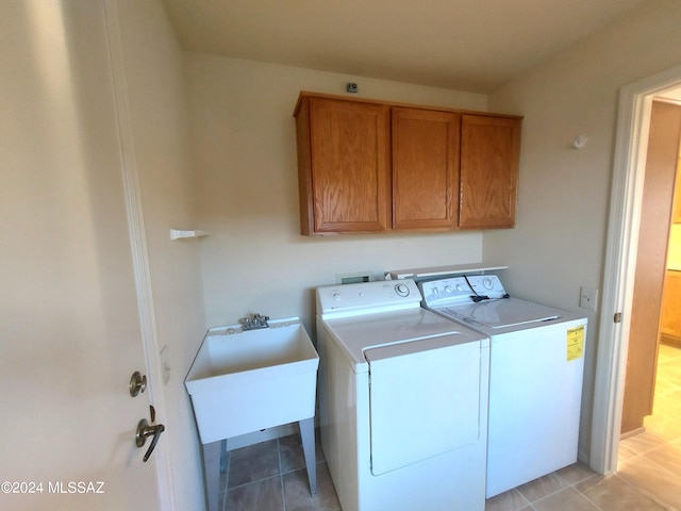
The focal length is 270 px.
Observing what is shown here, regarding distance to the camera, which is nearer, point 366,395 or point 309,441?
point 366,395

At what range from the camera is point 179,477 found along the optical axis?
1.04 m

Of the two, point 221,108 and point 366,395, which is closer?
point 366,395

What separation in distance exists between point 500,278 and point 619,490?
1343 millimetres

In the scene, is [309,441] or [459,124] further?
[459,124]

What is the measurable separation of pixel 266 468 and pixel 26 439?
1.72 m

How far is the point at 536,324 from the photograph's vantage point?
4.86ft

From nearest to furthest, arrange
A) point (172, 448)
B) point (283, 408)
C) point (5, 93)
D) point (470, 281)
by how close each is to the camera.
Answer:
point (5, 93) → point (172, 448) → point (283, 408) → point (470, 281)

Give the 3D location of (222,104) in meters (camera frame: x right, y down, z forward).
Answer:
(-0.73, -0.93, 1.67)

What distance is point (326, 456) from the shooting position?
1743 millimetres

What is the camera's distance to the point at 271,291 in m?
1.87

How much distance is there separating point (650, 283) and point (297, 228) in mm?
2332

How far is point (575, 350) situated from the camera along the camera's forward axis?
153cm

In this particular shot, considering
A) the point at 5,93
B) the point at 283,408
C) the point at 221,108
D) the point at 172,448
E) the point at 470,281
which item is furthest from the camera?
the point at 470,281

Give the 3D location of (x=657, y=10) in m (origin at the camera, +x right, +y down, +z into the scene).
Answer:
(1.47, -1.14, 1.25)

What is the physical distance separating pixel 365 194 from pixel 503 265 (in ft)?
4.42

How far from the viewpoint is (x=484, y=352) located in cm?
131

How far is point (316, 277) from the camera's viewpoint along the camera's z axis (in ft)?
6.44

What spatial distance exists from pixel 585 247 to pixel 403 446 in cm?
154

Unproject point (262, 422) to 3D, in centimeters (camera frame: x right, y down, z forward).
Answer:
(-39, 82, 133)

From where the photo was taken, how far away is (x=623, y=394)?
5.23 ft

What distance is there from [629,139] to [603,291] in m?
0.80

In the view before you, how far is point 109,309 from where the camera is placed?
2.16ft
